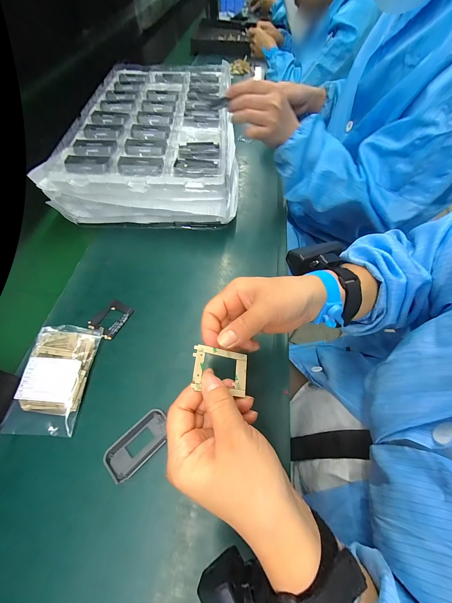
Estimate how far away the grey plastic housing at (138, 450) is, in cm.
27.4
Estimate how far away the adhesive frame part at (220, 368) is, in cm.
22.0
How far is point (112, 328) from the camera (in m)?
0.357
